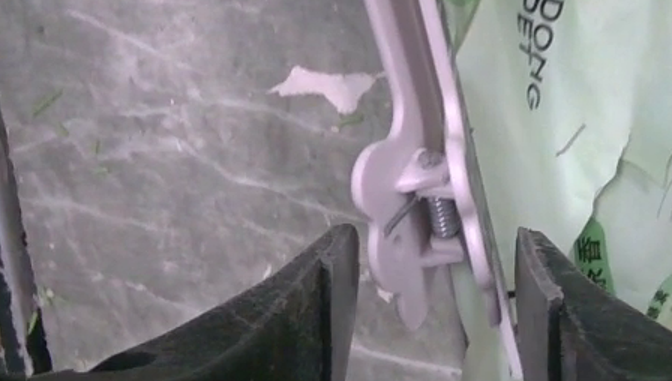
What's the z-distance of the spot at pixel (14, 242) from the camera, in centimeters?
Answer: 27.9 centimeters.
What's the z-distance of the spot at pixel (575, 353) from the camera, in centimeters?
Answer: 7.6 centimeters.
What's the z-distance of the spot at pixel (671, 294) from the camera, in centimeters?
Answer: 16.0 centimeters.
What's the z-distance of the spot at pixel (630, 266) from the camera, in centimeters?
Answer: 16.4 centimeters.
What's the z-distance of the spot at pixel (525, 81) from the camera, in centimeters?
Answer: 16.2 centimeters.
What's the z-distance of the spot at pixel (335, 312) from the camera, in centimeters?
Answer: 12.5 centimeters.
